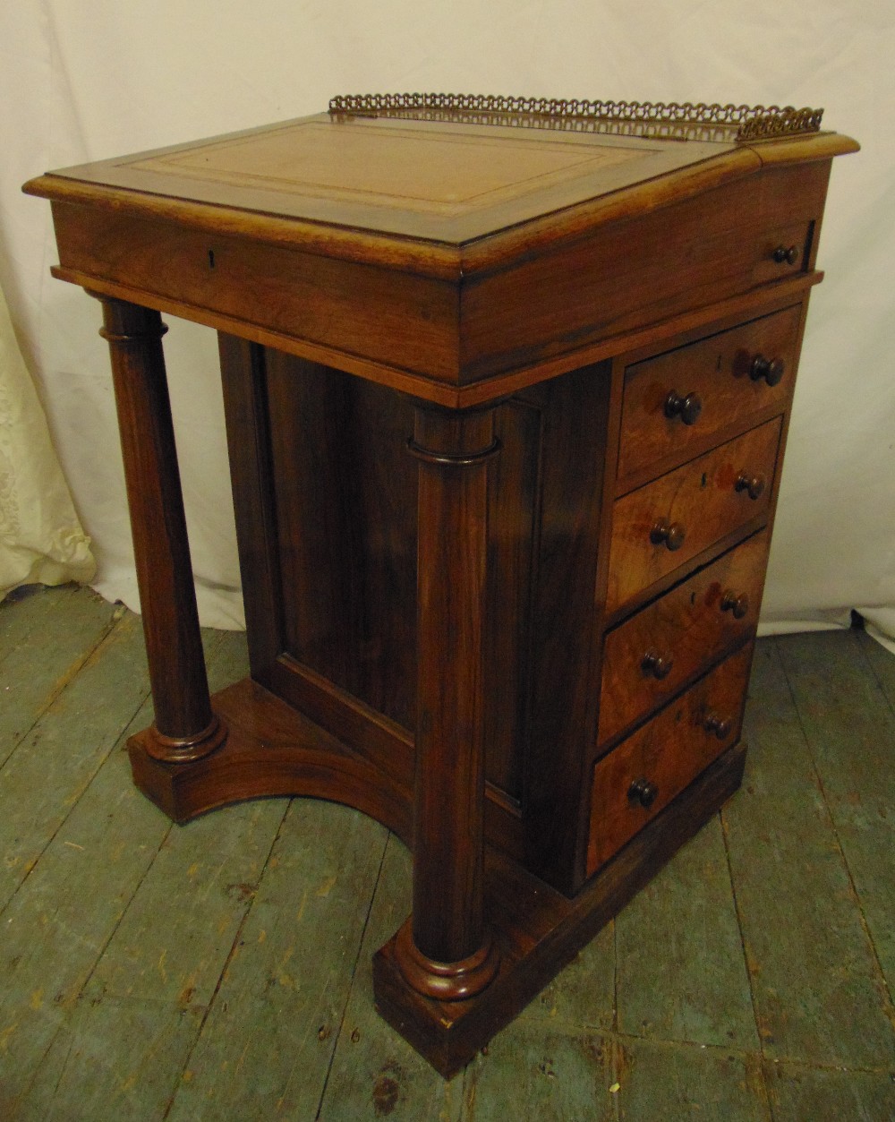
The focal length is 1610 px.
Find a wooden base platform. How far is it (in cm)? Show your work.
Position in the image: (509, 886)
Edge pixels: (128, 741), (599, 926)
Apparent size = √((599 - 128)² + (926 - 741)²) = 506 px
Physical size ≈ 51.9 cm
Depth = focal length × physical size / apparent size = 1610 × 51.9 / 506 = 165.1 cm
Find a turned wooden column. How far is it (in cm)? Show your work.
Position in the image: (448, 708)
Edge pixels: (448, 1000), (453, 416)
Apparent size = √((453 - 448)² + (1000 - 416)²) = 584 px
Physical size ≈ 48.1 cm
Depth = focal length × physical size / apparent size = 1610 × 48.1 / 584 = 132.6 cm
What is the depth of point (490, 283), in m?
1.148
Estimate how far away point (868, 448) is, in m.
2.002
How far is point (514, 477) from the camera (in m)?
1.417
